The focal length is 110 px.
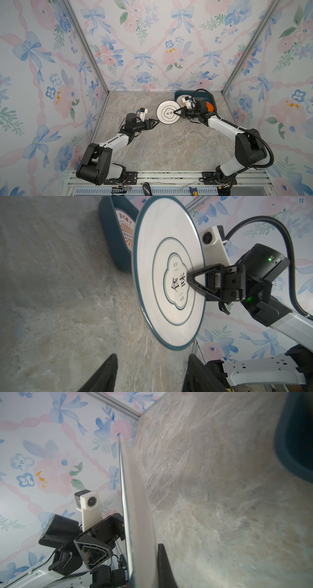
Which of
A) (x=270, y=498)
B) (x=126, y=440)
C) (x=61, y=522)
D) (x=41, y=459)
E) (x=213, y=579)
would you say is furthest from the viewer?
(x=126, y=440)

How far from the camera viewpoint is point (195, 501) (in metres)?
0.27

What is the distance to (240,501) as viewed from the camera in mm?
193

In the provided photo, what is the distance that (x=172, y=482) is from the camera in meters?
0.34

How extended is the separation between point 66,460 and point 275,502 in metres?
0.76

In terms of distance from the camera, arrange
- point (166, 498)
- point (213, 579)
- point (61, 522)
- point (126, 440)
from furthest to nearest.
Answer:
point (126, 440), point (166, 498), point (61, 522), point (213, 579)

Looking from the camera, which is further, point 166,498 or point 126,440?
point 126,440

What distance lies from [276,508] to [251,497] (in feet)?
0.10

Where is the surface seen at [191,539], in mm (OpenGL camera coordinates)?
(101, -109, -262)

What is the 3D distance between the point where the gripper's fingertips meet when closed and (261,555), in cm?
18.5

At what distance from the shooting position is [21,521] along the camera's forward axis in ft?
1.72

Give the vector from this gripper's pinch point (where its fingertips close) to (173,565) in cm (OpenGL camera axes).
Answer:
(6.3, -14.1, -20.2)

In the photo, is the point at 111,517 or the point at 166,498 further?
the point at 166,498

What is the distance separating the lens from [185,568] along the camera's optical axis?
0.27m

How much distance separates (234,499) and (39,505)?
789 mm

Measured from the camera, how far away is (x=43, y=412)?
502 millimetres

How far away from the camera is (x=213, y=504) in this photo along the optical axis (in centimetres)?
23.1

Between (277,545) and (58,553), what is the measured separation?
1.544 ft

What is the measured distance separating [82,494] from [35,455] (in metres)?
0.51

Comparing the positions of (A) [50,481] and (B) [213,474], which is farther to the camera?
(A) [50,481]

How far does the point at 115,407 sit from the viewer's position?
632 millimetres

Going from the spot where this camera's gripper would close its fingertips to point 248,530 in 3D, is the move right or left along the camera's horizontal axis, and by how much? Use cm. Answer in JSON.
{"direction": "right", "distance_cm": 16.2}

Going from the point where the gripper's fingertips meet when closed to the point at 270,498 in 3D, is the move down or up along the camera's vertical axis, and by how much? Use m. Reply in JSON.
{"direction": "up", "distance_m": 0.039}

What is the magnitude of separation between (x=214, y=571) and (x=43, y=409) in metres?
0.83

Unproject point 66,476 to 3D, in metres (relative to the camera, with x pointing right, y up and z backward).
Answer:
(-0.442, 0.069, -0.583)

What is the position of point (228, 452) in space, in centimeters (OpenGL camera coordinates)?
(15.9, 7.1, -22.0)

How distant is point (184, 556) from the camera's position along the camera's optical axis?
0.27 meters
